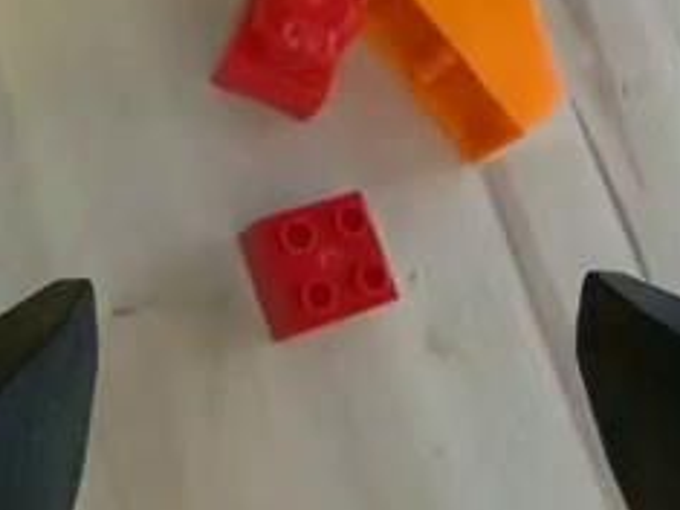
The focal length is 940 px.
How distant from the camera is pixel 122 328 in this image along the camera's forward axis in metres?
0.244

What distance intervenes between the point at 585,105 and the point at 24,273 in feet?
0.617

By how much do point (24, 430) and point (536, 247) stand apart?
0.765 ft

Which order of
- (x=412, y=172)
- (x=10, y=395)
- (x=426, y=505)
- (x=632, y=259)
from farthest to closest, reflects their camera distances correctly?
1. (x=632, y=259)
2. (x=412, y=172)
3. (x=426, y=505)
4. (x=10, y=395)

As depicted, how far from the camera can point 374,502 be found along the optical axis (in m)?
0.260

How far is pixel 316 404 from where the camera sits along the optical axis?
0.260 m

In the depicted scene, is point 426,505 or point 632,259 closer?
point 426,505

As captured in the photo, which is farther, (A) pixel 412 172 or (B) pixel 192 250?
(A) pixel 412 172

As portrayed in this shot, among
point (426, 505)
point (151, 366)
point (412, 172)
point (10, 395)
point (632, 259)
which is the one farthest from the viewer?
point (632, 259)

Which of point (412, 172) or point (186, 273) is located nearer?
point (186, 273)

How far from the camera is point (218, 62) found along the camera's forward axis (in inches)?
10.46

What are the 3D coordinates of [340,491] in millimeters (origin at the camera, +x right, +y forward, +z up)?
(-1, 257, -62)

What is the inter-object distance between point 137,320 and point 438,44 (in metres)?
0.115

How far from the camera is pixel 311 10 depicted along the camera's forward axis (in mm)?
243

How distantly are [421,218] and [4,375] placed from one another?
0.212 metres

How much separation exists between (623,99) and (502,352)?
0.332ft

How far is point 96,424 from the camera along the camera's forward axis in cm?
23.7

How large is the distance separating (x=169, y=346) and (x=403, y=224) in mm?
79

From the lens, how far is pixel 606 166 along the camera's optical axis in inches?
12.35

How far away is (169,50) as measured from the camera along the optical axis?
0.265 m

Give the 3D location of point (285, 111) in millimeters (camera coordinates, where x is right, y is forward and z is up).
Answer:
(-16, 272, 42)

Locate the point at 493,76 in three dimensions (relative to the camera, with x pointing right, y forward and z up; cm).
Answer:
(4.3, 26.7, 5.0)

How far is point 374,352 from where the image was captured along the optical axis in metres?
0.269
